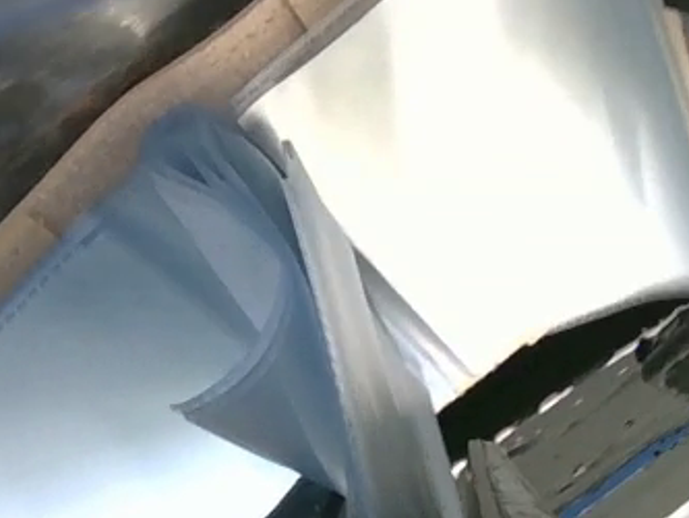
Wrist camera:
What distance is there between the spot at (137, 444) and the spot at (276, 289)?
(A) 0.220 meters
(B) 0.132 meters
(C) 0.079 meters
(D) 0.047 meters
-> (D) 0.047 meters
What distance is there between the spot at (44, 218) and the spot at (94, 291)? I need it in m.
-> 0.013 meters
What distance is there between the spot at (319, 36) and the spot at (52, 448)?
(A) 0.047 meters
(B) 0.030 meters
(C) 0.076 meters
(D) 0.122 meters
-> (C) 0.076 meters
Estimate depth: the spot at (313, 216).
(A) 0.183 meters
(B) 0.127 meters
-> (B) 0.127 meters
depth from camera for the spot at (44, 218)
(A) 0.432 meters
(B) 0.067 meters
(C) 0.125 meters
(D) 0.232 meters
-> (C) 0.125 meters
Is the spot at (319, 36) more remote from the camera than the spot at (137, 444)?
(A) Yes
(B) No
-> (B) No
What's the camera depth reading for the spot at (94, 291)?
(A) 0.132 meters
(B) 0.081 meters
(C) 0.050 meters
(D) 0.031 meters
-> (A) 0.132 meters
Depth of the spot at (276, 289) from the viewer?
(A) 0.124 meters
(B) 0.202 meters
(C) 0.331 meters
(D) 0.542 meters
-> (A) 0.124 meters
